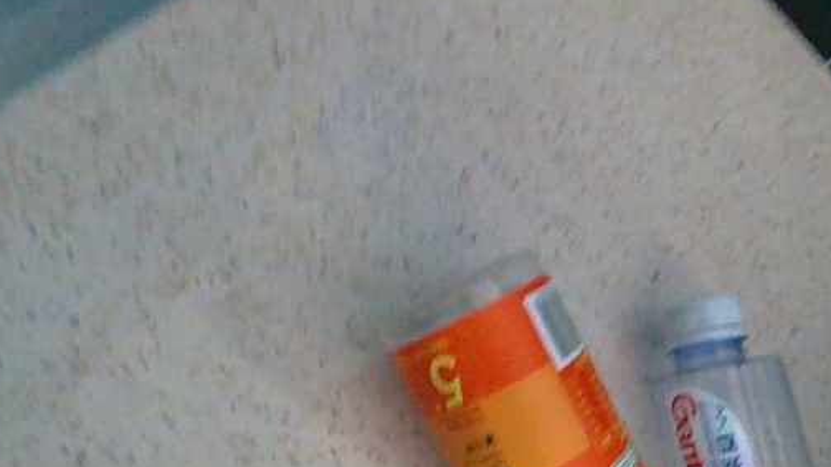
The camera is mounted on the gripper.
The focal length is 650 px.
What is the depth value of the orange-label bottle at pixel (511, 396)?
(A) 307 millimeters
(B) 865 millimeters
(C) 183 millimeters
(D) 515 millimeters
(C)
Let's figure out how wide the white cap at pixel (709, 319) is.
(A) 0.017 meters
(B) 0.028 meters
(A)
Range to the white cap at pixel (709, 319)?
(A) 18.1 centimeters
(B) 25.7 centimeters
(B)
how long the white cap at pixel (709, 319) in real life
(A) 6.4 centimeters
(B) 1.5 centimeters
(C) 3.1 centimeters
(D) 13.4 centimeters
(C)
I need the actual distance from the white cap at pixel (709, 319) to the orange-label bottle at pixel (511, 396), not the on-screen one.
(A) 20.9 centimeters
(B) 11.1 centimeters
(B)
